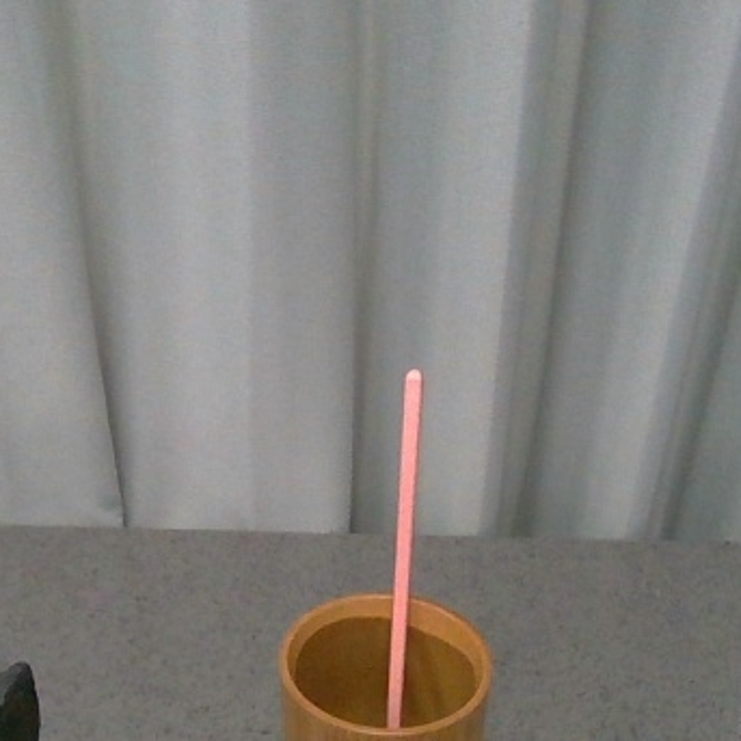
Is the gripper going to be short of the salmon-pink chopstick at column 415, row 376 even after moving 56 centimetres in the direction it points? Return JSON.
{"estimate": false}
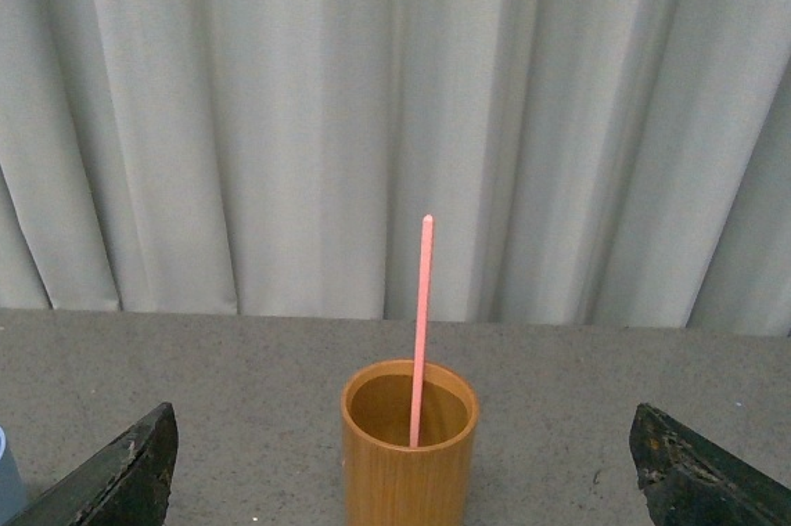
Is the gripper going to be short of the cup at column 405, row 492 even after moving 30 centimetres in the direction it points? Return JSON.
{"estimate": false}
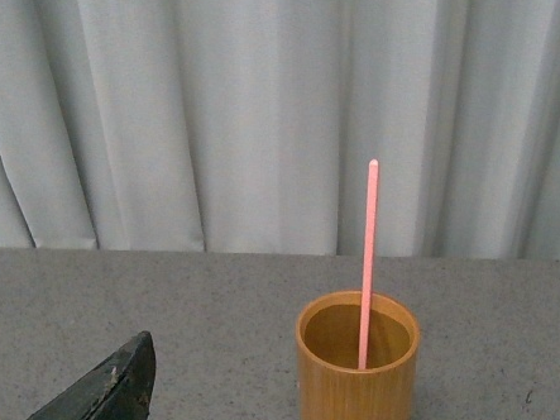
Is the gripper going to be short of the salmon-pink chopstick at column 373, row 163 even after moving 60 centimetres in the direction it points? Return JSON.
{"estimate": false}
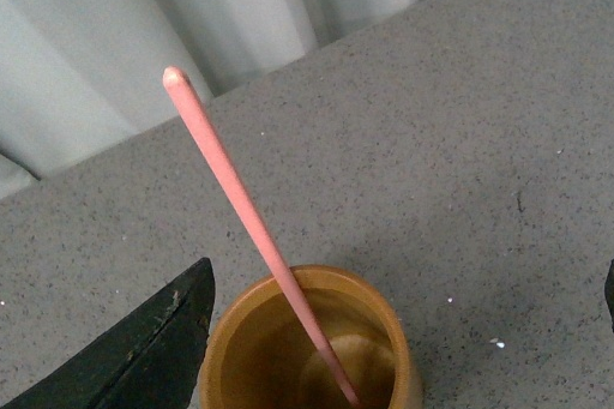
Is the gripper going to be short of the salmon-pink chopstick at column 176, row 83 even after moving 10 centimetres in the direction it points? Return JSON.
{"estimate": false}
